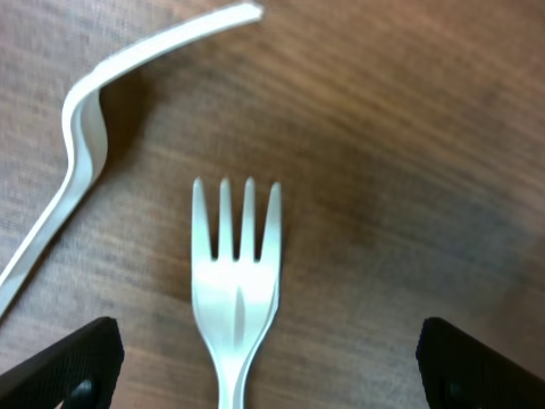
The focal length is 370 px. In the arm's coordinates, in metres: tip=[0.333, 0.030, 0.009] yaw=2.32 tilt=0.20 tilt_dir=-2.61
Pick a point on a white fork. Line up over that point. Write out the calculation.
White fork: at (235, 284)
Where the gripper would land: (267, 299)
Offset right in the picture ≈ -0.010 m
Offset up in the picture ≈ 0.005 m
Picture right, in the arm's axes = (cos(yaw), sin(yaw)) = (cos(2.32), sin(2.32)) = (-0.681, 0.732)
Picture up, in the arm's axes = (-sin(yaw), cos(yaw)) = (-0.732, -0.681)
Move = offset right · picture right + offset up · picture up = -0.010 · (-0.681, 0.732) + 0.005 · (-0.732, -0.681) = (0.003, -0.011) m
Goal = tip + move = (0.333, 0.030) + (0.003, -0.011) = (0.336, 0.019) m
Distance to move = √(0.003² + (-0.011)²) = 0.011 m
Already lined up (within 0.02 m)? 0.011 < 0.02, so yes
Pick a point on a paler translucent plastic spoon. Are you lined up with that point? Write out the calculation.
Paler translucent plastic spoon: at (84, 126)
Where the gripper would land: (267, 299)
Offset right in the picture ≈ -0.048 m
Offset up in the picture ≈ 0.051 m
Picture right, in the arm's axes = (cos(yaw), sin(yaw)) = (cos(2.32), sin(2.32)) = (-0.681, 0.732)
Picture up, in the arm's axes = (-sin(yaw), cos(yaw)) = (-0.732, -0.681)
Move = offset right · picture right + offset up · picture up = -0.048 · (-0.681, 0.732) + 0.051 · (-0.732, -0.681) = (-0.005, -0.070) m
Goal = tip + move = (0.333, 0.030) + (-0.005, -0.070) = (0.328, -0.040) m
Distance to move = √((-0.005)² + (-0.070)²) = 0.070 m
Lined up (within 0.02 m)? 0.070 ≥ 0.02, so no
